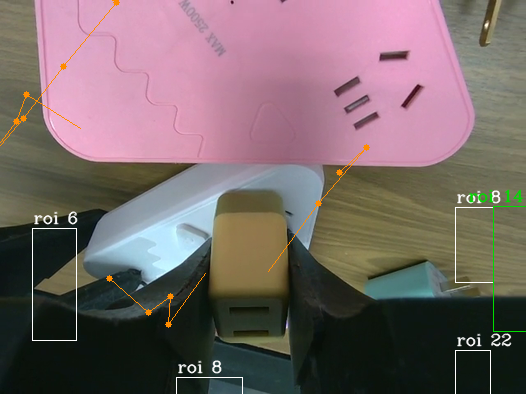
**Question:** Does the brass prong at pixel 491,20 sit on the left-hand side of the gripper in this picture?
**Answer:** No

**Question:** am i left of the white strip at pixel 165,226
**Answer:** No

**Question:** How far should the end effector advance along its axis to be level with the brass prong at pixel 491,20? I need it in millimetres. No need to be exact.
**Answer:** About 28 millimetres

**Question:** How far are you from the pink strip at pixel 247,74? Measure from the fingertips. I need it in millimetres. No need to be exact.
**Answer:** About 80 millimetres

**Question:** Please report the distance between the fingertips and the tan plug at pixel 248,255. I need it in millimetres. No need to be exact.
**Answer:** About 39 millimetres

